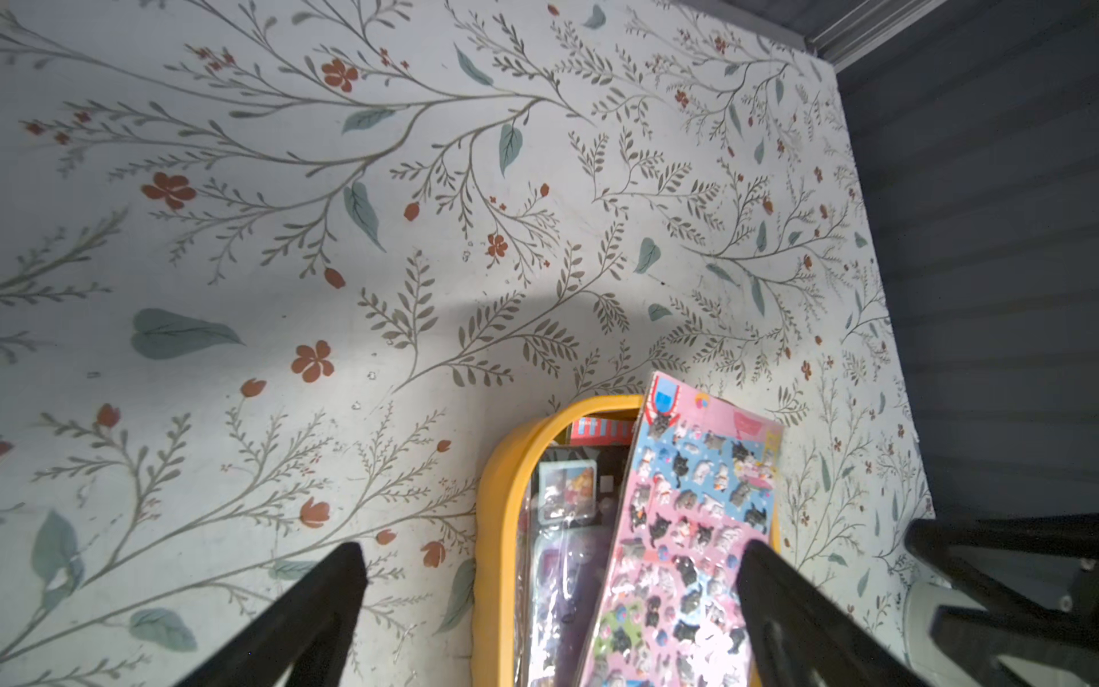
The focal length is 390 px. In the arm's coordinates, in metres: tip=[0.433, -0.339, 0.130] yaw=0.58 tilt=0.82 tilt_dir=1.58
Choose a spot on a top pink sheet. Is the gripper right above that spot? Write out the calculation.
Top pink sheet: at (695, 517)
Spot straight below the gripper: (437, 495)
Error right in the picture ≈ 0.100 m
Error up in the picture ≈ -0.008 m
Picture right, in the arm's axes = (cos(yaw), sin(yaw)) = (cos(0.58), sin(0.58)) = (0.836, 0.548)
Picture up, in the arm's axes = (-sin(yaw), cos(yaw)) = (-0.548, 0.836)
Move = error right × picture right + error up × picture up = 0.100 × (0.836, 0.548) + (-0.008) × (-0.548, 0.836) = (0.088, 0.048) m
New position = tip + move = (0.433, -0.339) + (0.088, 0.048) = (0.521, -0.291) m
Distance to move = √(0.088² + 0.048²) = 0.100 m
Lined up (within 0.02 m)? 0.100 ≥ 0.02, so no
